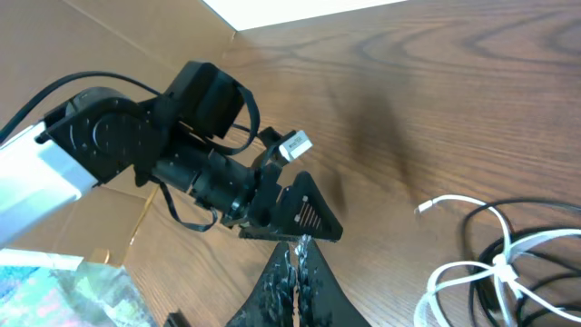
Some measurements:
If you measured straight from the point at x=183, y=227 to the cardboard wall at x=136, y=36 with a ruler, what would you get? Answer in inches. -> 20.8 in
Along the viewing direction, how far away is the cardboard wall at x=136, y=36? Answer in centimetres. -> 79.3 cm
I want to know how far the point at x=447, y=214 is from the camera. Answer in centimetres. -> 36.3 cm
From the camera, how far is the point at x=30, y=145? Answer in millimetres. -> 202 mm
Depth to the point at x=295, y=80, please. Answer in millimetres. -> 654 mm
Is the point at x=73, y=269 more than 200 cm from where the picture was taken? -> No
